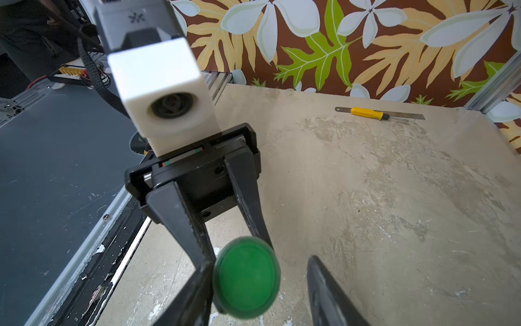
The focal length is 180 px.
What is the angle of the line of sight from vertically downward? About 37 deg
